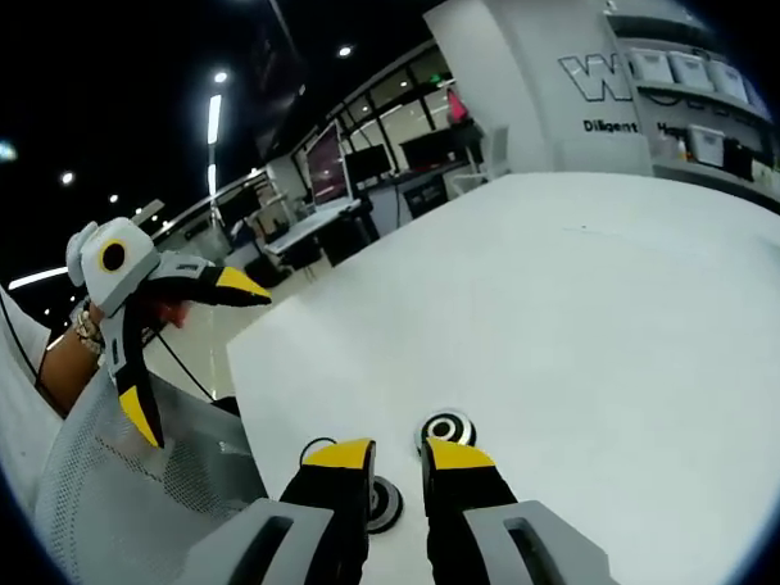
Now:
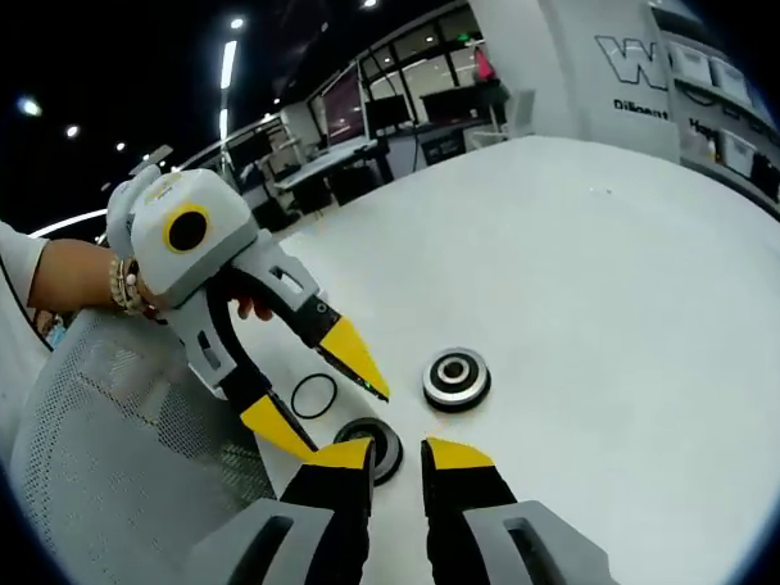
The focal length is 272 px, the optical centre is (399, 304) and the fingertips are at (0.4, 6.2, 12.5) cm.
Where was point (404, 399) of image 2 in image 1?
[400, 457]
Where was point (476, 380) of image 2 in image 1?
[462, 435]
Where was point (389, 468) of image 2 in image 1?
[391, 517]
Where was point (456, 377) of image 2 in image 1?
[444, 435]
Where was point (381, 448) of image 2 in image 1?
[383, 500]
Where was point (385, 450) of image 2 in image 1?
[386, 502]
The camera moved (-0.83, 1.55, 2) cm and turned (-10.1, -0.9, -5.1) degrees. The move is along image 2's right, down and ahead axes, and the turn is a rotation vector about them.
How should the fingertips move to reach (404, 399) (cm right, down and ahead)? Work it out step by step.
In image 1: (400, 457)
Lens distortion: too large to triangulate
Depth by eye ≈ 18.0 cm
Right of the camera ≈ 0.4 cm
Down from the camera ≈ 6.6 cm
From the fingertips = (right, down, depth) - fingertips = (0.4, 6.6, 18.0) - (0.4, 6.2, 12.5) = (0.0, 0.4, 5.5) cm
Between the fingers? no
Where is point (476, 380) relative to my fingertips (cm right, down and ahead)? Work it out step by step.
In image 1: (462, 435)
Lens distortion: large, but it mostly cancels out here
With the camera's turn undone = (462, 435) rotated by (10.1, 0.9, 5.1) degrees = (453, 385)
Disparity in x = 453 - 476 = -23 px
Pixels from centre = 453 - 399 = 54 px
Depth = (focal length · move right - pixels from centre · move ahead) / disparity = (272 · (-0.83) - 54 · 2) / (-23) = (-225.76 - 108) / (-23) = -333.76 / (-23) = 14.5 cm
Right of the camera ≈ 4.4 cm
Down from the camera ≈ 4.3 cm
From the fingertips = (right, down, depth) - fingertips = (4.4, 4.3, 14.5) - (0.4, 6.2, 12.5) = (4.0, -1.9, 2.0) cm
Between the fingers? no
